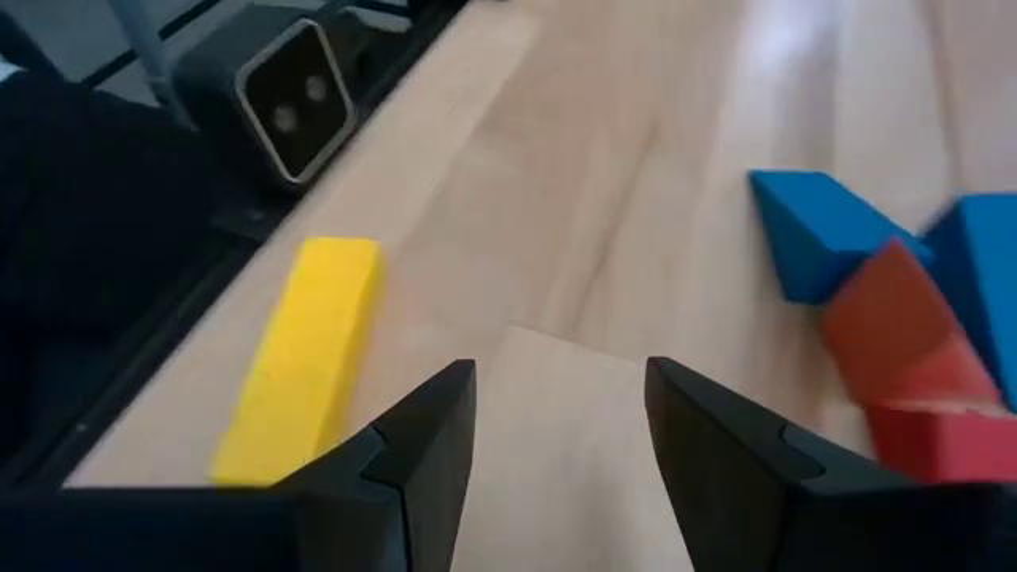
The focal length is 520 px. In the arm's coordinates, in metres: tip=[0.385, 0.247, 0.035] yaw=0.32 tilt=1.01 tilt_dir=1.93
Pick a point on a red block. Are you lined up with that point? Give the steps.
Red block: pixel (895, 339)
Where the gripper would land if it went straight down: (561, 440)
Error right in the image ≈ 0.087 m
Error up in the image ≈ 0.018 m
Image right, in the arm's axes = (cos(yaw), sin(yaw)) = (cos(0.32), sin(0.32)) = (0.949, 0.315)
Image up, in the arm's axes = (-sin(yaw), cos(yaw)) = (-0.315, 0.949)
Move = error right × image right + error up × image up = 0.087 × (0.949, 0.315) + 0.018 × (-0.315, 0.949) = (0.077, 0.044) m
New position = tip + move = (0.385, 0.247) + (0.077, 0.044) = (0.462, 0.291) m
Length of the move = √(0.077² + 0.044²) = 0.089 m
Lined up (within 0.02 m)? 0.089 ≥ 0.02, so no
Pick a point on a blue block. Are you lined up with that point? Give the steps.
Blue block: pixel (828, 229)
Where the gripper would land if it went straight down: (561, 440)
Error right in the image ≈ 0.083 m
Error up in the image ≈ 0.057 m
Image right, in the arm's axes = (cos(yaw), sin(yaw)) = (cos(0.32), sin(0.32)) = (0.949, 0.315)
Image up, in the arm's axes = (-sin(yaw), cos(yaw)) = (-0.315, 0.949)
Move = error right × image right + error up × image up = 0.083 × (0.949, 0.315) + 0.057 × (-0.315, 0.949) = (0.061, 0.080) m
New position = tip + move = (0.385, 0.247) + (0.061, 0.080) = (0.446, 0.327) m
Length of the move = √(0.061² + 0.080²) = 0.101 m
Lined up (within 0.02 m)? 0.101 ≥ 0.02, so no
